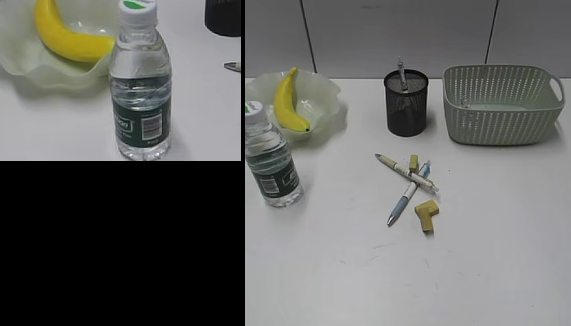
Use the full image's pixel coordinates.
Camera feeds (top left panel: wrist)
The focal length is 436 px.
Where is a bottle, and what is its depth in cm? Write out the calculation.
Position in the image: (140, 91)
Edges: (109, 78), (171, 78)
Apparent size = 171 - 109 = 62 px
Actual size ≈ 5.5 cm
Distance from the camera = focal length × actual size / apparent size = 436 × 5.5 / 62 = 38.7 cm
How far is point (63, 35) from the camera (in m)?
0.56
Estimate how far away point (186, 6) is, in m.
0.66
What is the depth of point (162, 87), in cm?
39.0
